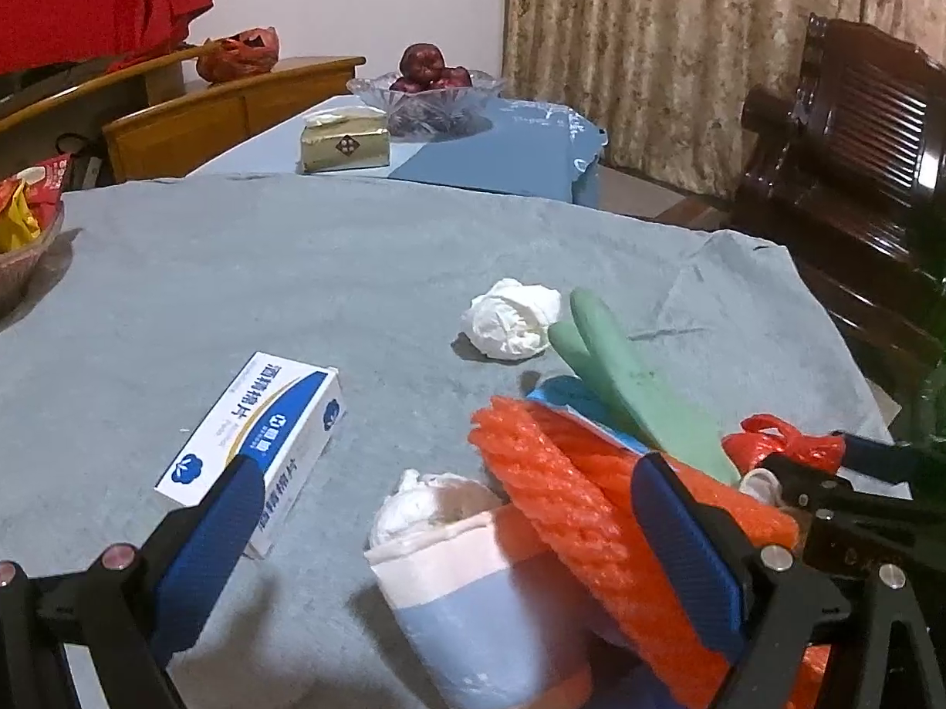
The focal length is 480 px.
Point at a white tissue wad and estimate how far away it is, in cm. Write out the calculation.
Pixel: (507, 323)
Endpoints: (501, 359), (519, 281)
Apparent size = √((519 − 501)² + (359 − 281)²) = 80 px
True size ≈ 4.8 cm
Depth = focal length × true size ÷ apparent size = 480 × 4.8 ÷ 80 = 28.8 cm
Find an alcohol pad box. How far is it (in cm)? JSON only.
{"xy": [280, 413], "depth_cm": 22.3}
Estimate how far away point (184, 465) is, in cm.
19.5
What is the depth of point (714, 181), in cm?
184.0
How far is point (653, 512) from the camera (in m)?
0.096
